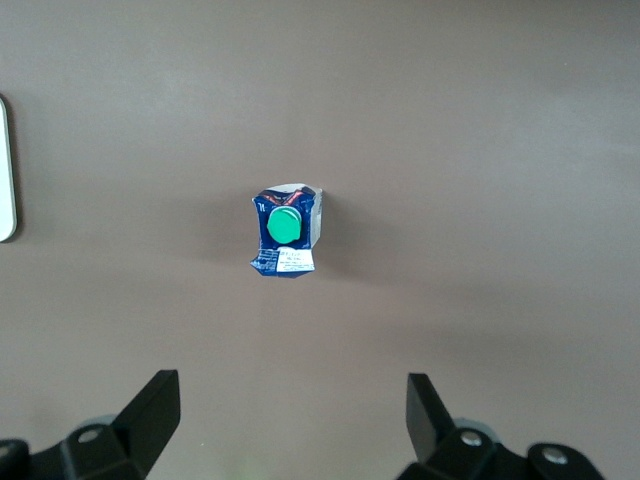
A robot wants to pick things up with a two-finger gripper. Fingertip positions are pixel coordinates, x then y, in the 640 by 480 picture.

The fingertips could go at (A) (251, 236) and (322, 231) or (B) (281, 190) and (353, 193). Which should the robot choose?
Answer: A

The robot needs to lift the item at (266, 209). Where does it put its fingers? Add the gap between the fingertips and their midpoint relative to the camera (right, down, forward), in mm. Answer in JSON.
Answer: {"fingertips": [[252, 234], [322, 234]], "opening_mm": 71, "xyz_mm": [-36, -7, 389]}

